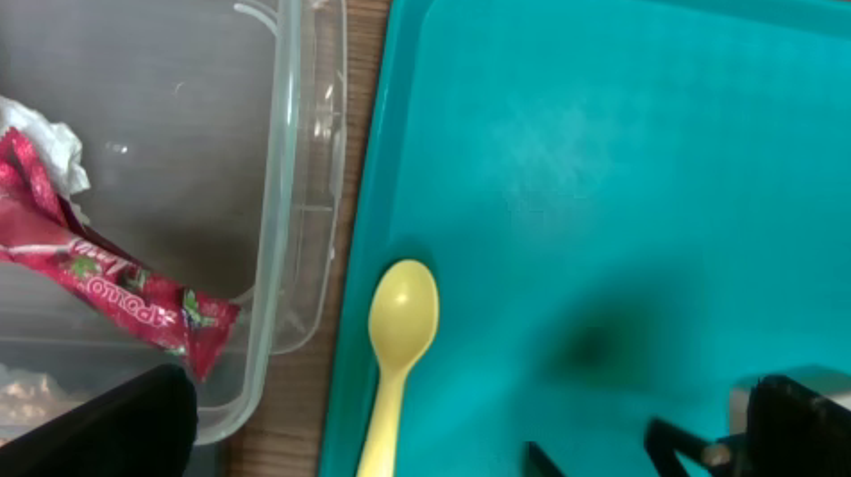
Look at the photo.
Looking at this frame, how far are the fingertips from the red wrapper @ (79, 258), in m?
That's about 0.190 m.
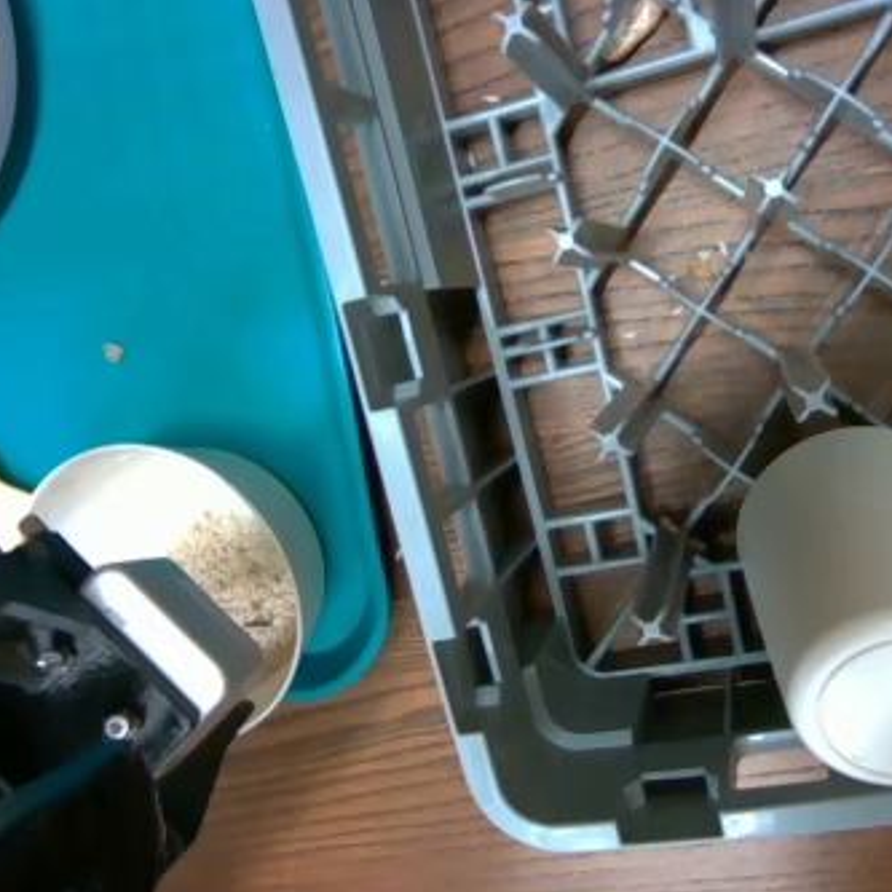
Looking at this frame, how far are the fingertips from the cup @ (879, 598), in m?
That's about 0.132 m.
